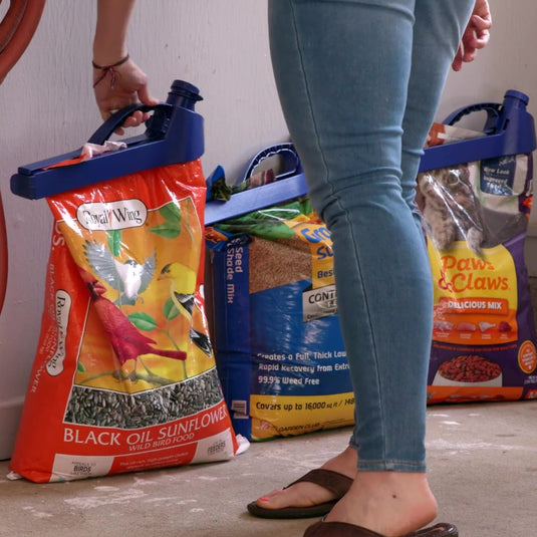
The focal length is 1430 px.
To fit around the beaded bracelet seen at (108,70), the fingers should spread six centimetres.
Relative to the camera, the beaded bracelet seen at (108,70) sits at a depth of two hundred fifty-five centimetres.
